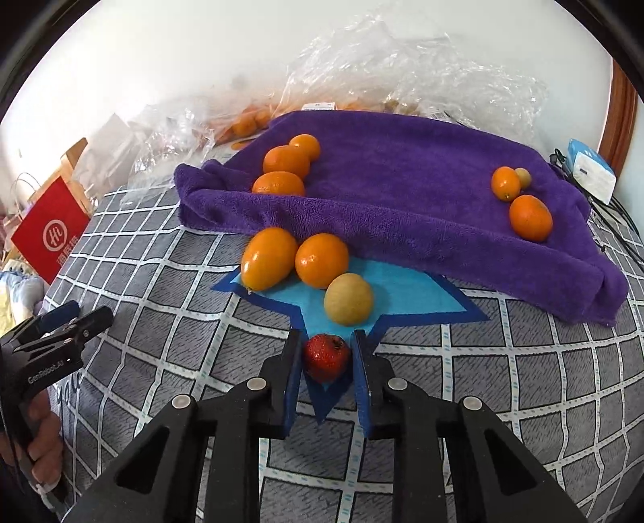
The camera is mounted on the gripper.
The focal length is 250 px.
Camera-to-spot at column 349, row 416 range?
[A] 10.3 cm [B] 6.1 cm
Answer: A
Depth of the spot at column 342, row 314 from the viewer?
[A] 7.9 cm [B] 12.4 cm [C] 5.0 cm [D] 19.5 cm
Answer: B
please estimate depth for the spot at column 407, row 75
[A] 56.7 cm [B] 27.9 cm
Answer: B
